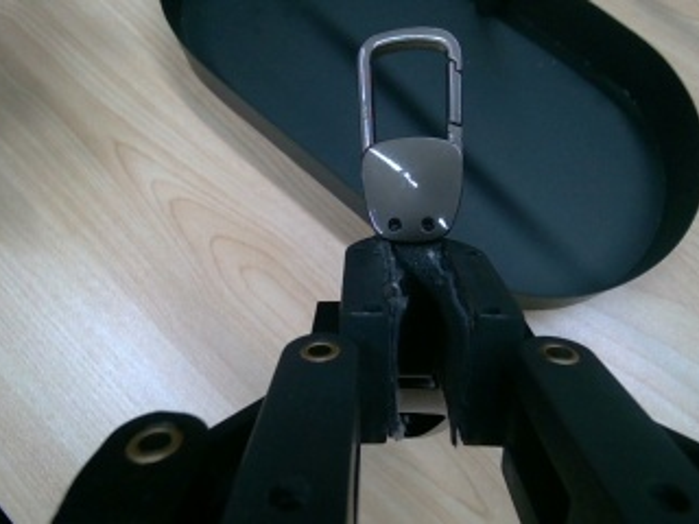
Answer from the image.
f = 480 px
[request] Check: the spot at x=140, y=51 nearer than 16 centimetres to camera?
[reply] nope
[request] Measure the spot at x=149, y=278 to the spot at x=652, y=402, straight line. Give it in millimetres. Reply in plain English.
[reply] Straight-line distance, the spot at x=149, y=278 to the spot at x=652, y=402: 236 millimetres.
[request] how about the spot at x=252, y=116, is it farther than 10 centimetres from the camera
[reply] yep
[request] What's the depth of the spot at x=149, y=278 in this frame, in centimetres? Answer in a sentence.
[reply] From the viewpoint of this photo, the spot at x=149, y=278 is 22.7 centimetres away.
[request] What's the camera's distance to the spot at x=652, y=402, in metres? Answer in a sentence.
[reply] From the viewpoint of this photo, the spot at x=652, y=402 is 0.204 metres away.
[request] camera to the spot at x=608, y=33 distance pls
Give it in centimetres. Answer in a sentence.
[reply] The z-distance from the camera to the spot at x=608, y=33 is 23.2 centimetres.
